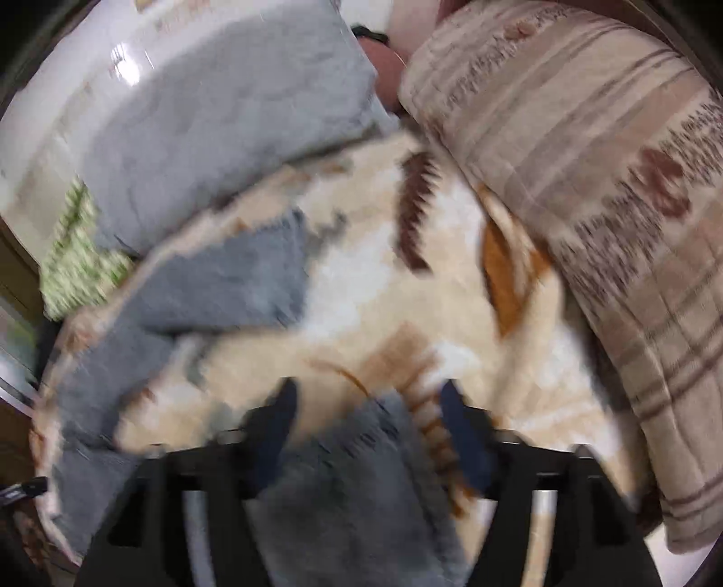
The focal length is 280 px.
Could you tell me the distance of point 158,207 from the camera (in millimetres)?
384

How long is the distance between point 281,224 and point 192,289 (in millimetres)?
130

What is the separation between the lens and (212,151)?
367mm

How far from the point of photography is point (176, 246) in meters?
0.411

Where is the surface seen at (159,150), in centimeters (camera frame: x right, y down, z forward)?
(-37.6, -29.1, 33.7)

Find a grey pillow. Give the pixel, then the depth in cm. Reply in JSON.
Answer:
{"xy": [216, 126], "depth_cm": 34.7}

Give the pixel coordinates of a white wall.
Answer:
(59, 103)

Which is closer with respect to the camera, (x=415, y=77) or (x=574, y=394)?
(x=574, y=394)

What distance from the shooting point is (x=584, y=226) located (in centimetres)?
14.4

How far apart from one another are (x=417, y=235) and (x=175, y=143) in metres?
0.457

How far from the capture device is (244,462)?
0.223 ft

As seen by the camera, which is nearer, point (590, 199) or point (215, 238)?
point (590, 199)

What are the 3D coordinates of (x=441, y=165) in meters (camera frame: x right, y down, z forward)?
(0.097, -0.187, 0.315)

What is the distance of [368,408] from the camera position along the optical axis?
17.6cm

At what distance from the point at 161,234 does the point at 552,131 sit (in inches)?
24.35

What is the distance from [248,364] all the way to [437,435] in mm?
170

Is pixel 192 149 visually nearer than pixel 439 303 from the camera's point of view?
No

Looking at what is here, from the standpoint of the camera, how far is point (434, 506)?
128mm

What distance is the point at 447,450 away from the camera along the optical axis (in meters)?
0.149
